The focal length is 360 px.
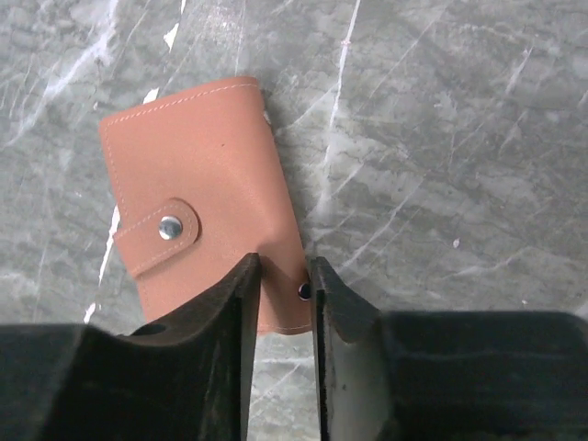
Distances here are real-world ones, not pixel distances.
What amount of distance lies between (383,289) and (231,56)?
119 millimetres

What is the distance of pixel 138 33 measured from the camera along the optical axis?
162mm

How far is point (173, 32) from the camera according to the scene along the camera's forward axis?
0.159 m

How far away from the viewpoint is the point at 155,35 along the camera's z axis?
16.0 centimetres

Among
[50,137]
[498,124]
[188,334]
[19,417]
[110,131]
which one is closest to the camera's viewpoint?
[19,417]

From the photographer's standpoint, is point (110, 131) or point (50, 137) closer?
point (110, 131)

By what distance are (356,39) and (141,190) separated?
10.9cm

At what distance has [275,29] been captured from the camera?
5.86 inches

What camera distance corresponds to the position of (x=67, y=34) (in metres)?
0.170

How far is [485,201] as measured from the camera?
5.49 inches

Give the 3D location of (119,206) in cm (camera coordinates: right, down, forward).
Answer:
(-8.0, -0.5, 15.9)

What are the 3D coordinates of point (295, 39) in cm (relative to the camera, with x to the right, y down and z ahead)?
(-0.2, -7.3, 14.8)

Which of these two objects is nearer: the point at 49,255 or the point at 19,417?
the point at 19,417

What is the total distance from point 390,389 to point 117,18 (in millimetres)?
192

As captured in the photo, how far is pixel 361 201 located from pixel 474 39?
0.242 feet

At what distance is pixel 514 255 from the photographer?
0.140 m

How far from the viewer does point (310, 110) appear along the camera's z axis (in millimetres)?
150
